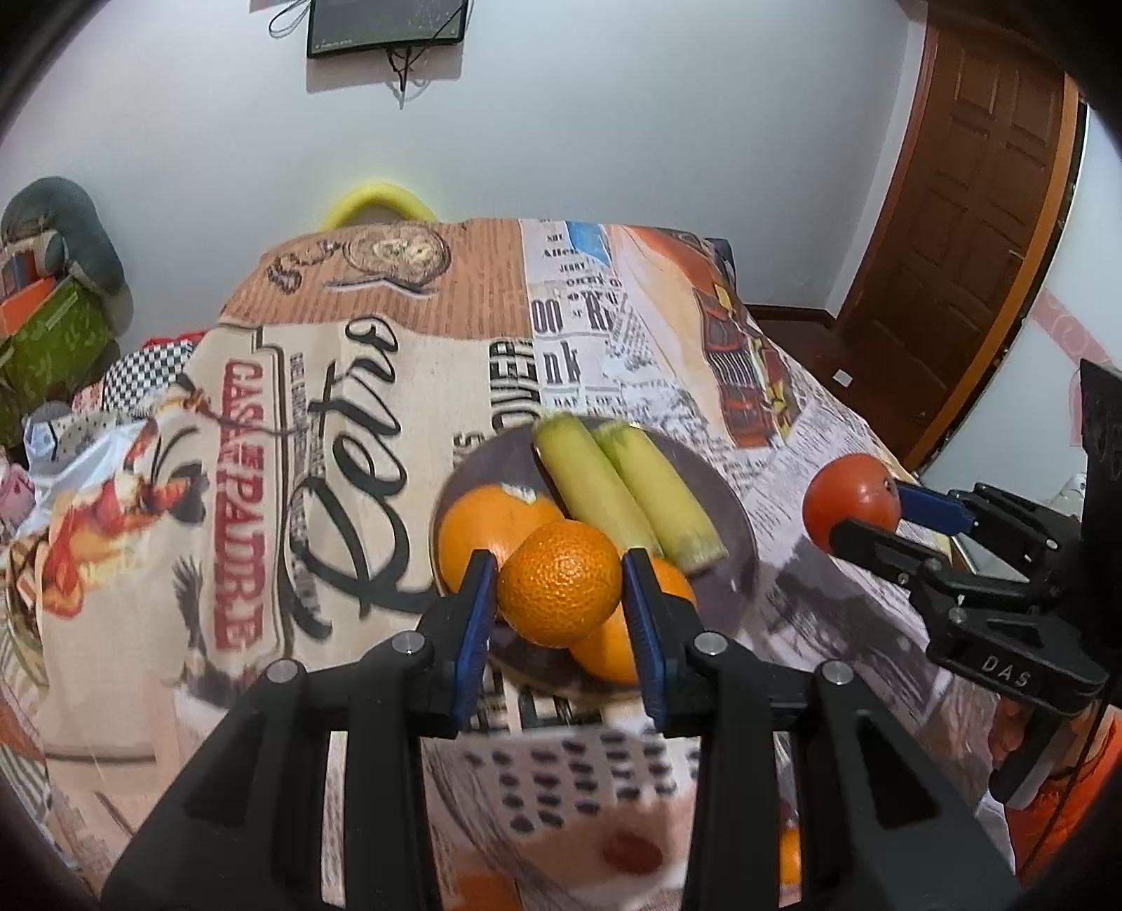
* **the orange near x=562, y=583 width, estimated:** 1.4 inches.
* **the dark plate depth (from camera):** 10.8 inches.
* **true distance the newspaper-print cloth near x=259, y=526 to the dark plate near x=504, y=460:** 6.8 inches.
